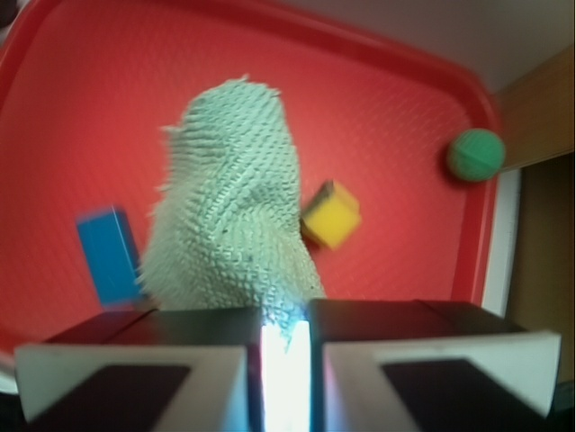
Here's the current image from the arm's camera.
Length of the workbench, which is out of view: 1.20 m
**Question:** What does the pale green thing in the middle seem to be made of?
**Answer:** Woven or knitted fabric

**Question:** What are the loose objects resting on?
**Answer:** A red tray

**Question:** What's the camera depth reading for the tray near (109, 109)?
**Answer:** Approx. 236 mm.

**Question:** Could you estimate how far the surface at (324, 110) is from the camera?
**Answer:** Approx. 259 mm.

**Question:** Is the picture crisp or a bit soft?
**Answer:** A bit soft and blurry

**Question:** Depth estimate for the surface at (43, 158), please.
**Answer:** Approx. 224 mm.

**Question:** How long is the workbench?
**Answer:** The workbench is 1.20 m long.

